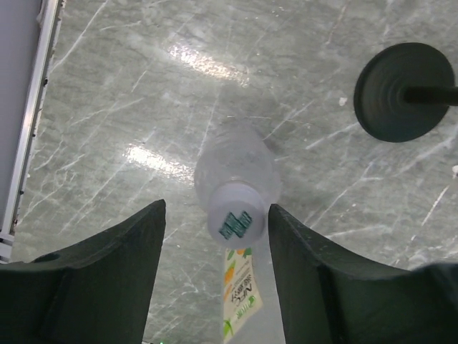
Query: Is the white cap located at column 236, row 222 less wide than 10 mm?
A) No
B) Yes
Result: A
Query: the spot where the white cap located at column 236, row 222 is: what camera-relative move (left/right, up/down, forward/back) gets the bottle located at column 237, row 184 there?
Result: Left by 1 mm, down by 19 mm, back by 7 mm
